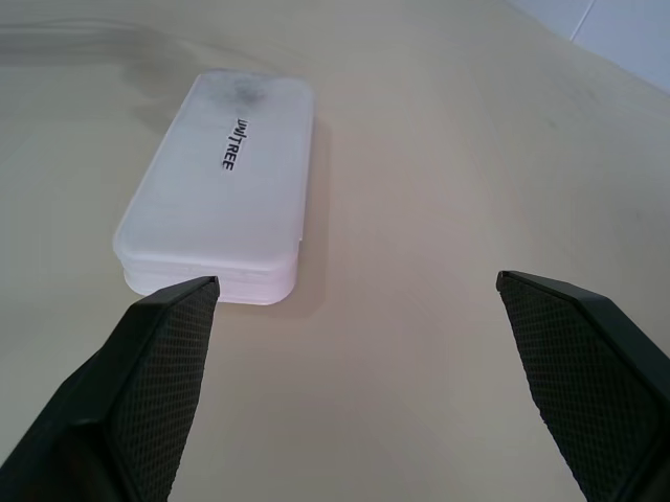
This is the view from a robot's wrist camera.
pixel (544, 372) depth estimate - 3.2 in
range to the white box @ (225, 178) - 7.8 in
pixel (544, 372) to the white box @ (225, 178) straight line - 6.3 in
pixel (193, 324) z-depth - 3.3 in
pixel (188, 363) camera range - 3.2 in
